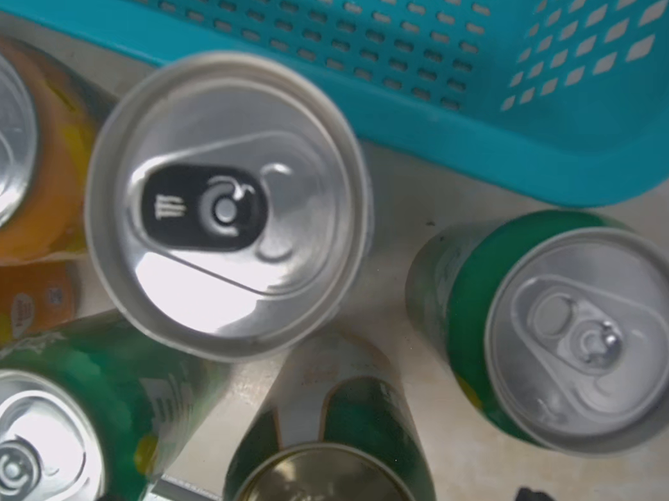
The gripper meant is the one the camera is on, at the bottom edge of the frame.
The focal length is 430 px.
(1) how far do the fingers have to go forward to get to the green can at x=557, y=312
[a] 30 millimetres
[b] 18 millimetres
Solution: a
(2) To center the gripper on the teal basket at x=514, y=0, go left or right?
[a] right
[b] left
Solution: a
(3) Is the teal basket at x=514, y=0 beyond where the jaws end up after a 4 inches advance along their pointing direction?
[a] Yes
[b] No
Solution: a
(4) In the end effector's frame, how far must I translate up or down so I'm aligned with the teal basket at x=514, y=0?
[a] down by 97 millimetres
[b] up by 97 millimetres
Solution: b
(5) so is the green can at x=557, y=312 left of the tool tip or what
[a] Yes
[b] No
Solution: b
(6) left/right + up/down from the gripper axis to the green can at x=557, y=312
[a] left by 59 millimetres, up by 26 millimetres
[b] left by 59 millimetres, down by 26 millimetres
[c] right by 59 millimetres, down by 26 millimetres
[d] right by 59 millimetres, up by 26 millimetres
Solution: d
